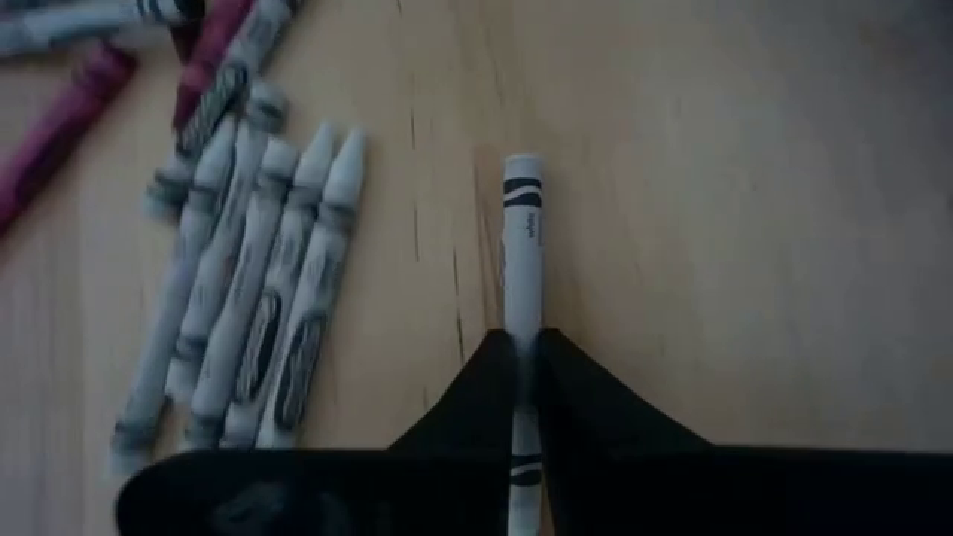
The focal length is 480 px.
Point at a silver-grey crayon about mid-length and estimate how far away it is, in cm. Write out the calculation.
Position in the image: (265, 109)
Edge pixels: (171, 396), (273, 86)
Size in the image = sqrt((273 - 171)**2 + (396 - 86)**2) = 326 px
Real size ~ 8.0 cm
Distance from the camera = focal length * real size / size in the image = 480 * 8.0 / 326 = 11.8 cm
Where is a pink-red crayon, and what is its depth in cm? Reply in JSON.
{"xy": [107, 69], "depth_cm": 12.8}
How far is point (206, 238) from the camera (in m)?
0.118
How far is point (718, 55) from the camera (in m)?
0.114
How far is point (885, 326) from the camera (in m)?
0.103
